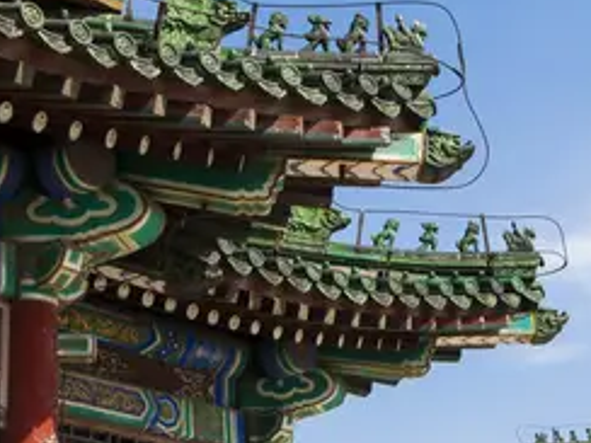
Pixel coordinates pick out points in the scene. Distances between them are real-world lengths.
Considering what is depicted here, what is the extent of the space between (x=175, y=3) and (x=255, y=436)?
439cm

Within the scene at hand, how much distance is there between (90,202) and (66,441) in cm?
348

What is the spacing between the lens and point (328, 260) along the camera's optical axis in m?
15.0

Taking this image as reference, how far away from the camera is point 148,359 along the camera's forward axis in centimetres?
1416

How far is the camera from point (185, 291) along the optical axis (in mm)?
13388

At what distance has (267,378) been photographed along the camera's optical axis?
14.9m

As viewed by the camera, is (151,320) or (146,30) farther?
(151,320)

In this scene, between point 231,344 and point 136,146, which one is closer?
point 136,146

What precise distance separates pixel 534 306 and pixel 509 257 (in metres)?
0.55

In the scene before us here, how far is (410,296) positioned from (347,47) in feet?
11.8

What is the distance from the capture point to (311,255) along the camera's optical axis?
48.4 ft

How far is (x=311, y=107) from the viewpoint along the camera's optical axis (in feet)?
35.9

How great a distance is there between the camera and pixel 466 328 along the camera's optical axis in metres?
14.9

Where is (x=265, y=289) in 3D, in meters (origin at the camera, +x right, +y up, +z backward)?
(-0.27, -0.61, -13.80)

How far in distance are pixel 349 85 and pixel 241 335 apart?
14.0ft

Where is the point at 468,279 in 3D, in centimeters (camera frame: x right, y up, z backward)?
(167, -56, -1496)

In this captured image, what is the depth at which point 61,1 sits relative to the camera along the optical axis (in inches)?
474

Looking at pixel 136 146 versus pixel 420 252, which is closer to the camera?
pixel 136 146

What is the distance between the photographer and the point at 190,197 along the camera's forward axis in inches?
457

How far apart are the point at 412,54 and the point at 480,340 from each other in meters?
4.43

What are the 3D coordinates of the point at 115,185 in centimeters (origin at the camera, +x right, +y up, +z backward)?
(-133, 27, -1142)
